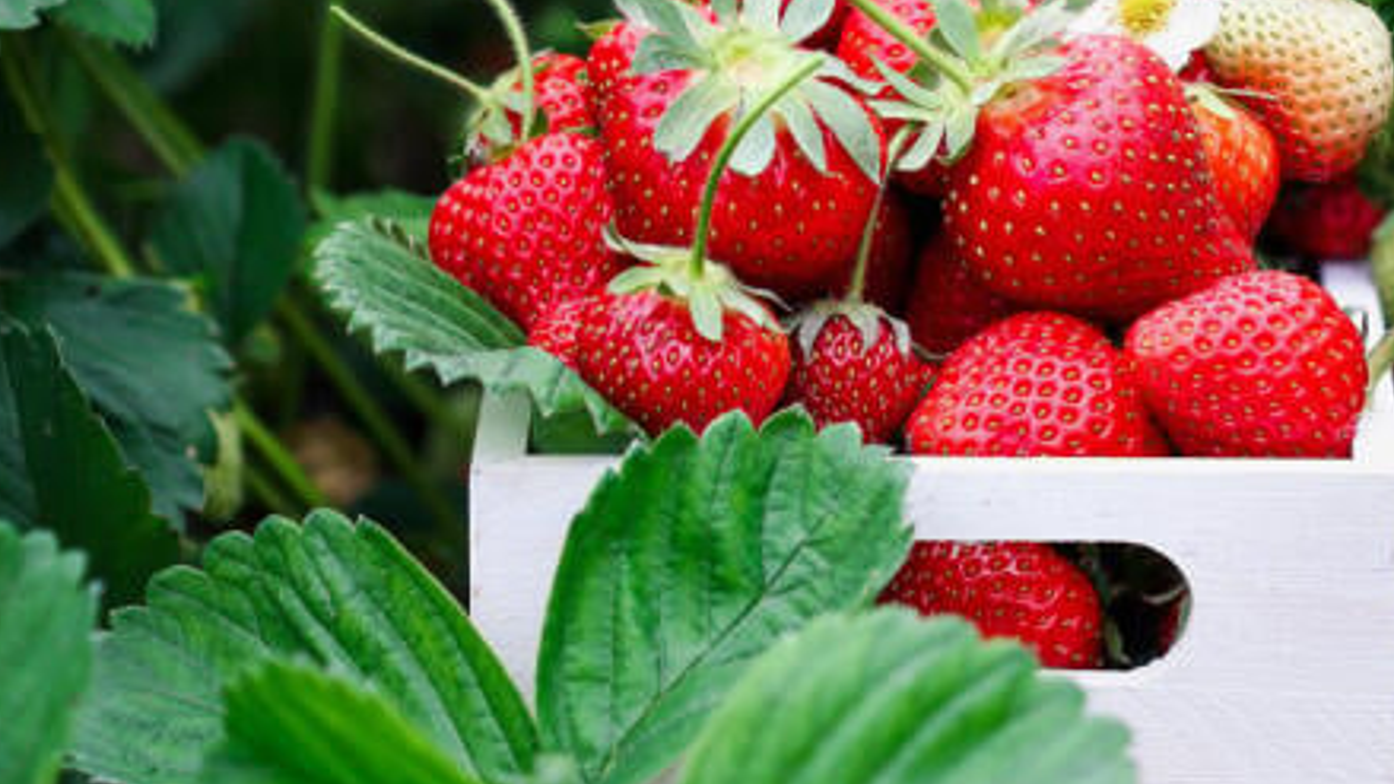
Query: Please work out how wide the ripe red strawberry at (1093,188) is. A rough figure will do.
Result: 4 cm
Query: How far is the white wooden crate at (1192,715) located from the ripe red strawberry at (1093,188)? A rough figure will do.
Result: 8 cm
